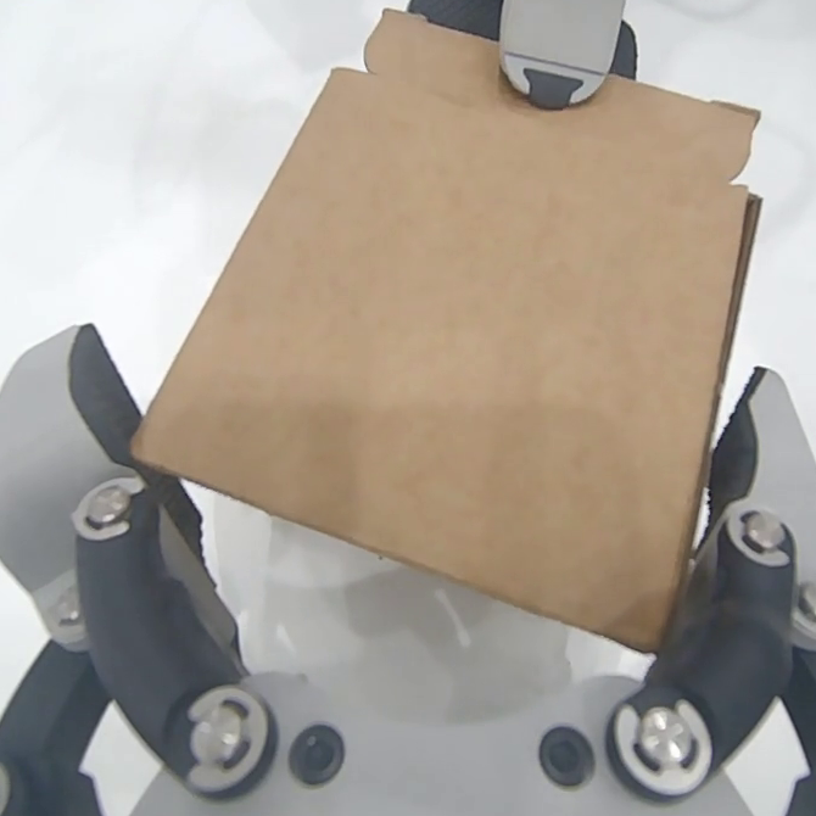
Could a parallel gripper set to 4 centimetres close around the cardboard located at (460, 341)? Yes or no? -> No.
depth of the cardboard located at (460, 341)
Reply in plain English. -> The cardboard located at (460, 341) sits 9.3 centimetres from the camera.
